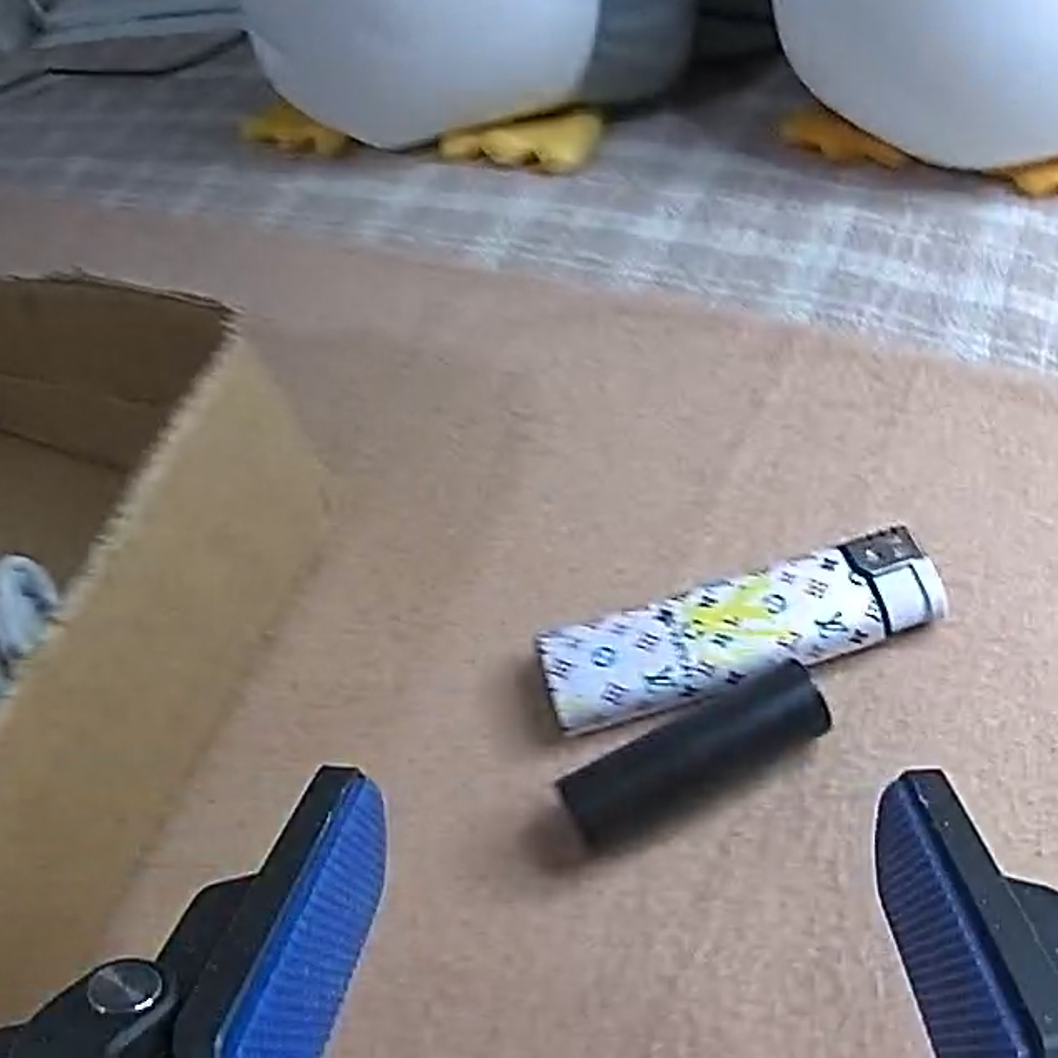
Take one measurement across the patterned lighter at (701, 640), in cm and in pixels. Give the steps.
True size ≈ 8.2 cm
Edge pixels: (548, 688), (937, 569)
Size in pixels = √((937 - 548)² + (688 - 569)²) = 407 px
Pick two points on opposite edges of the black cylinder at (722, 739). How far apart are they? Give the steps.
True size ≈ 5.1 cm
Edge pixels: (575, 821), (817, 687)
Size in pixels = √((817 - 575)² + (821 - 687)²) = 277 px
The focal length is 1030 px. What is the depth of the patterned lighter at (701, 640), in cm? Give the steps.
Depth = focal length × true size / size in pixels = 1030 × 8.2 / 407 = 20.8 cm
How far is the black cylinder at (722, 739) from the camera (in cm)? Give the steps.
Depth = focal length × true size / size in pixels = 1030 × 5.1 / 277 = 19.0 cm
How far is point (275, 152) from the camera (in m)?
0.37
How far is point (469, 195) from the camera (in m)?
0.33
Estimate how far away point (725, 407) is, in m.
0.25
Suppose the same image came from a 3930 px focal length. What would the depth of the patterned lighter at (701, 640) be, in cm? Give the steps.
Depth = focal length × true size / size in pixels = 3930 × 8.2 / 407 = 79.2 cm
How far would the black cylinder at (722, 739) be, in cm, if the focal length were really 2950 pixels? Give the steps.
Depth = focal length × true size / size in pixels = 2950 × 5.1 / 277 = 54.3 cm
